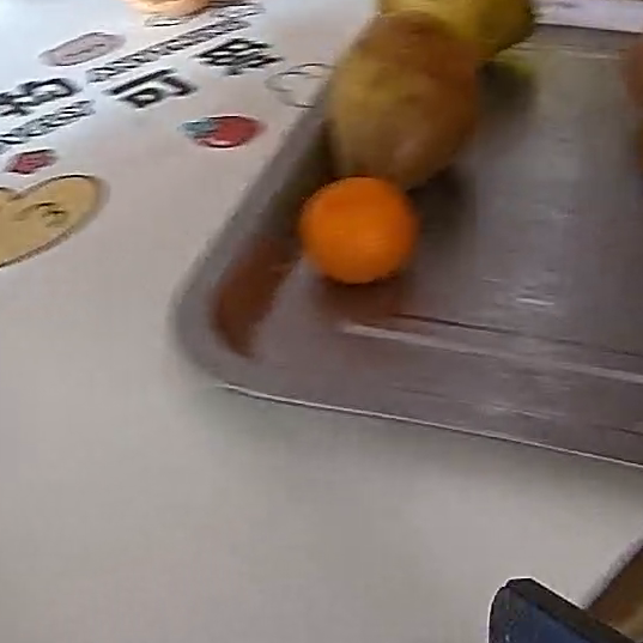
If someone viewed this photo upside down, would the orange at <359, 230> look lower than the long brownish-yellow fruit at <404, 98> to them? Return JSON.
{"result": "no"}
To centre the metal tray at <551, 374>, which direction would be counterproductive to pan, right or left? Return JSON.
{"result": "left"}
